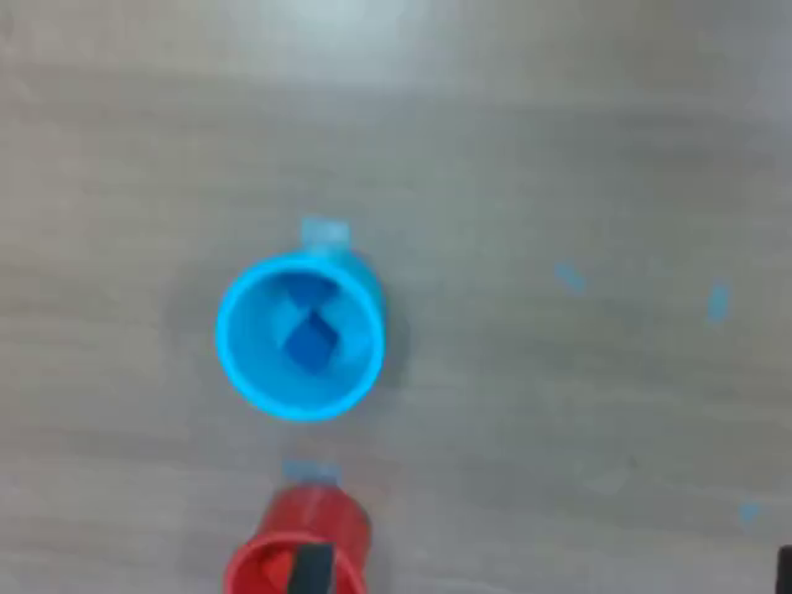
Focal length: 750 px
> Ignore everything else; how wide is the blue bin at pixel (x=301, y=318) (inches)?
Close to 3.9 inches.
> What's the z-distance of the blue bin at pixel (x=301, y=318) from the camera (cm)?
Its depth is about 50.3 centimetres.
